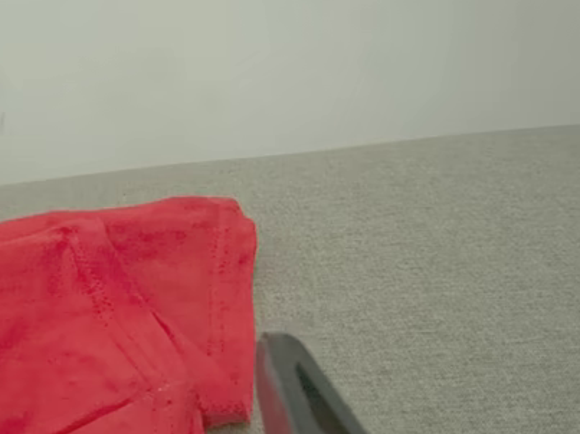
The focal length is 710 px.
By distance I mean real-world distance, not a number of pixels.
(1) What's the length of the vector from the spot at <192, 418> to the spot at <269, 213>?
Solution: 18.6 centimetres
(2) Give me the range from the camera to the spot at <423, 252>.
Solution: 33.5 centimetres
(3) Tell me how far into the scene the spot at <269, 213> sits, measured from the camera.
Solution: 37.8 centimetres
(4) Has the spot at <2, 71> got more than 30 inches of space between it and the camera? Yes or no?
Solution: No
